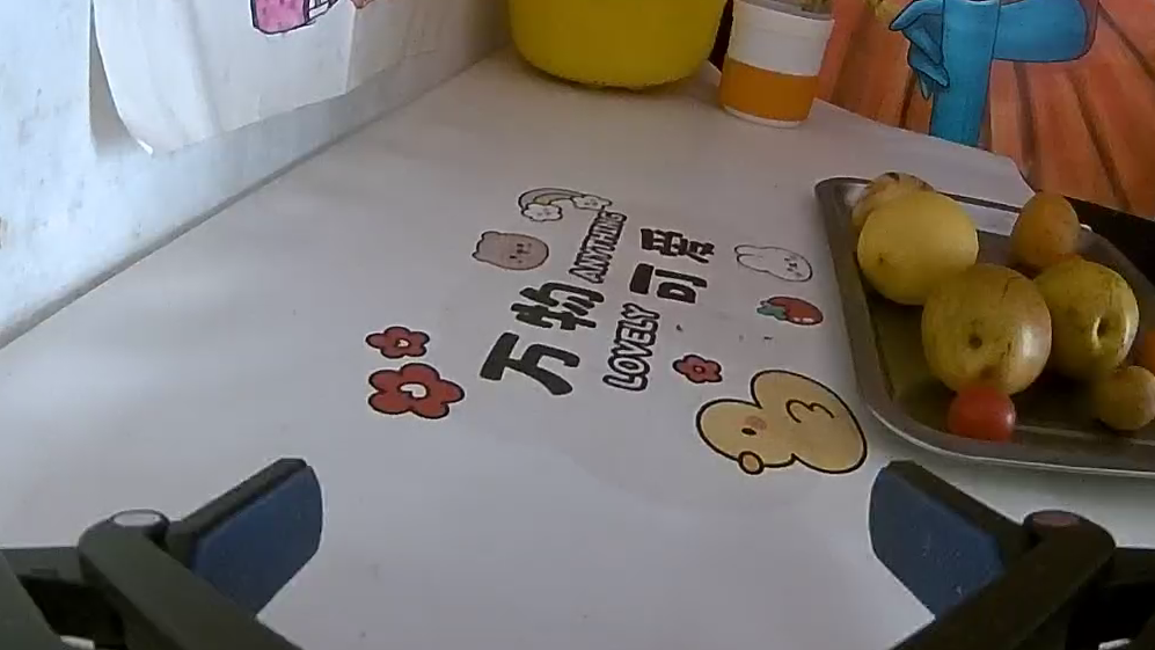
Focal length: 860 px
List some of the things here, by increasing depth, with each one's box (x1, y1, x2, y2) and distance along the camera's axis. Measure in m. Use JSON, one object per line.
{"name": "red tomato", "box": [948, 386, 1016, 443], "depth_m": 0.281}
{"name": "colorful children's drawing", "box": [696, 370, 868, 475], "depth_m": 0.293}
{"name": "yellow pear", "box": [921, 264, 1053, 396], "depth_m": 0.302}
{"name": "yellow pear", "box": [1036, 256, 1139, 381], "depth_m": 0.315}
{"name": "yellow pear", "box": [856, 190, 979, 306], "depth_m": 0.379}
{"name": "colorful children's drawing", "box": [473, 232, 549, 272], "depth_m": 0.385}

